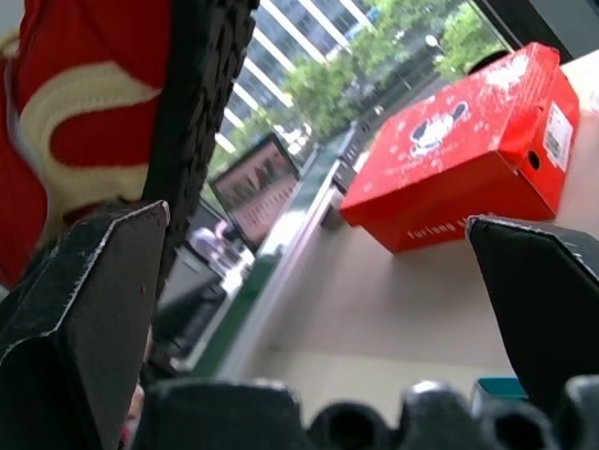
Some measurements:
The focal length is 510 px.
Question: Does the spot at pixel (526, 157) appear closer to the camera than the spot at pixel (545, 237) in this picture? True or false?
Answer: False

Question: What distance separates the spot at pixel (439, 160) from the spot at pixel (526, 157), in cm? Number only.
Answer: 6.9

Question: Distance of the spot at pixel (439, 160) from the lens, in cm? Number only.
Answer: 43.3

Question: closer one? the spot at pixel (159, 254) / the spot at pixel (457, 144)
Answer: spot at pixel (159, 254)

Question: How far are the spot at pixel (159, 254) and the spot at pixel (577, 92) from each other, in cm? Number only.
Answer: 51.7

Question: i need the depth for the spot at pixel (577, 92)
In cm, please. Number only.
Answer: 49.6

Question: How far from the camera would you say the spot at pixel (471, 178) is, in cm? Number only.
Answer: 40.8

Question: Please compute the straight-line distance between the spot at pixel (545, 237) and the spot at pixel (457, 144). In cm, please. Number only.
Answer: 37.2

